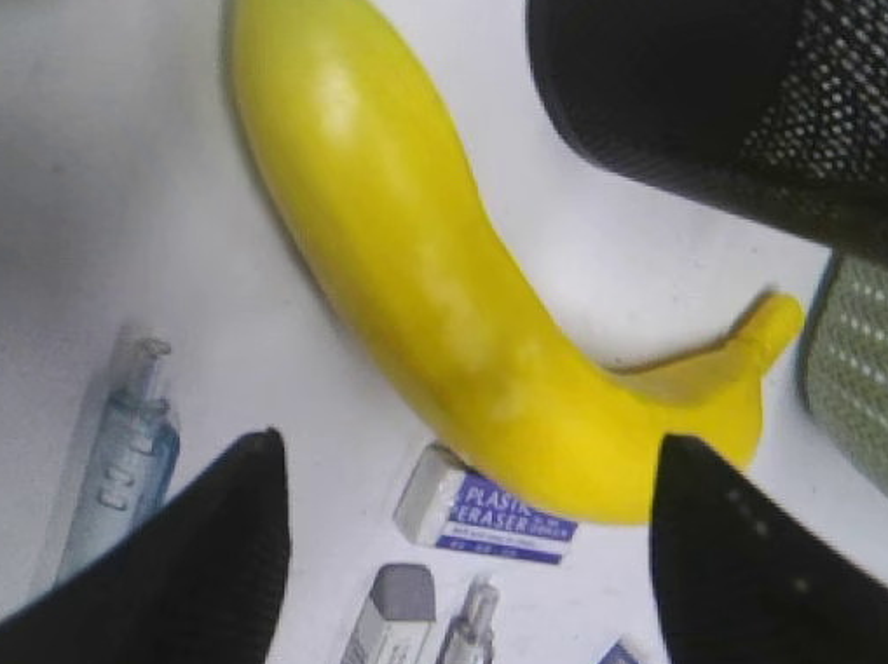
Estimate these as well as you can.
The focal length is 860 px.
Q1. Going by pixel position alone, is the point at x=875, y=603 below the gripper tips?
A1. yes

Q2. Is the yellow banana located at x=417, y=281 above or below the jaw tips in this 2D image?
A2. above

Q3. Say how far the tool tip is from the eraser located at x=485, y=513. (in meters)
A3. ~0.093 meters

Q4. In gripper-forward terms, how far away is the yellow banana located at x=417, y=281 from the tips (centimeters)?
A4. ~4.0 centimeters

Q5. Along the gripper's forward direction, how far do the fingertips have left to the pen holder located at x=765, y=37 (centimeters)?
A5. ~2.9 centimeters

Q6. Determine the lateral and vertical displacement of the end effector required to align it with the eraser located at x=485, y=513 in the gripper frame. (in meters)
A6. 0.006 meters to the right, then 0.058 meters down

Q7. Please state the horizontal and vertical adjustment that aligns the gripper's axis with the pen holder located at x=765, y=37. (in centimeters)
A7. 4.3 centimeters to the right, then 5.9 centimeters up

